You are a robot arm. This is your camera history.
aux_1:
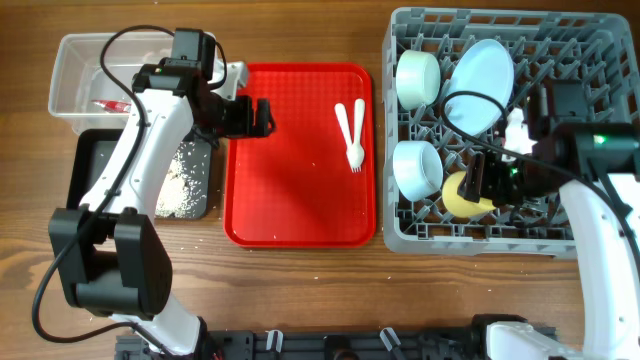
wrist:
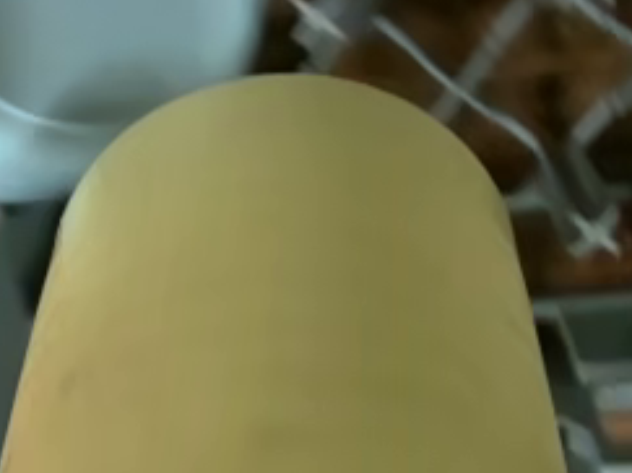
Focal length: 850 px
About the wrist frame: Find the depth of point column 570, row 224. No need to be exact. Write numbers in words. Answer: Twenty-six centimetres
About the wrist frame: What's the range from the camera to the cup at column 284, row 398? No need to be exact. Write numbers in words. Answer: Seven centimetres
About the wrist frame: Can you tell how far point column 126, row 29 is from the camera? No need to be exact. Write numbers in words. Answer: Eighteen centimetres
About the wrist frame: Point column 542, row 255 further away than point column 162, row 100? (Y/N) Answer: Y
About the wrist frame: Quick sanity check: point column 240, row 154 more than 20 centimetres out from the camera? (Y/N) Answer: N
